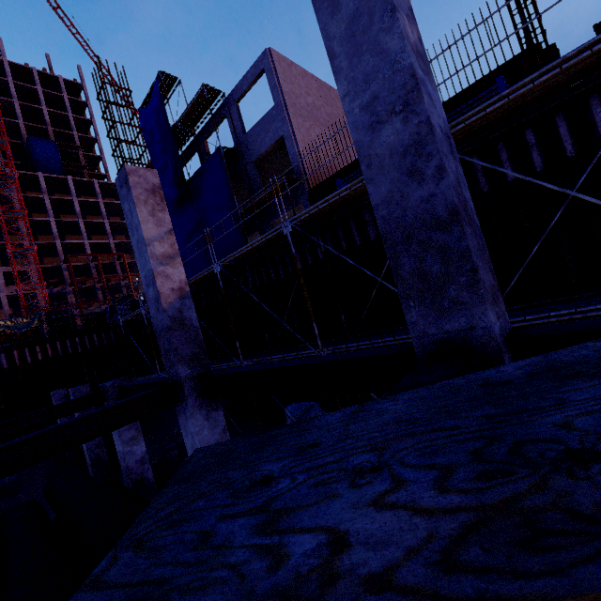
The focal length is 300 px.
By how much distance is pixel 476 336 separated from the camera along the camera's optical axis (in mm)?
2193

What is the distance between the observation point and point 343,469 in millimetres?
1086

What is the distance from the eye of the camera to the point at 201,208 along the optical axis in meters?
20.0

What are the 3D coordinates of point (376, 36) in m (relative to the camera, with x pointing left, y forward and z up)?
(-0.58, 2.32, 2.04)

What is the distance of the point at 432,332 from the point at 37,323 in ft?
79.7

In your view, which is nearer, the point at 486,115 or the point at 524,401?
the point at 524,401

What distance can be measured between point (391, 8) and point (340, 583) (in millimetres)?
3230

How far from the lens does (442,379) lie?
1.76m

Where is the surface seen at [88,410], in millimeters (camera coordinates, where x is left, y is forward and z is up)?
(8732, 12391, -4550)

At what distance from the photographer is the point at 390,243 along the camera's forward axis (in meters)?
2.51

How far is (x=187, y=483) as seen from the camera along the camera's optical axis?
4.34ft

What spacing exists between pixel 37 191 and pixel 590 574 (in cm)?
7336

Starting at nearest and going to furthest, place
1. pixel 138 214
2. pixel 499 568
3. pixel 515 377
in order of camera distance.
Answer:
pixel 499 568 < pixel 515 377 < pixel 138 214

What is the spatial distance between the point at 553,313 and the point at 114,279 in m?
67.5

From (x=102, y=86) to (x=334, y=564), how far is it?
26.2ft

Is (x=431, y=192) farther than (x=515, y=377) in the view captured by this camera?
Yes

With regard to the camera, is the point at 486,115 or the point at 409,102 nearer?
the point at 409,102

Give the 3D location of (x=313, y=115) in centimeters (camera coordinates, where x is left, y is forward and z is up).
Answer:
(-77, 1828, 1128)

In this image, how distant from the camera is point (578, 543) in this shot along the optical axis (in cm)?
59

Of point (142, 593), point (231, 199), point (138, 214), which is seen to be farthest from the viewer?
point (231, 199)

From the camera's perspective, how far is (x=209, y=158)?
18.6 metres

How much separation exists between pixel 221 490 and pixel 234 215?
18.1m

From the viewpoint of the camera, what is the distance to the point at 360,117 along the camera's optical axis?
250 cm
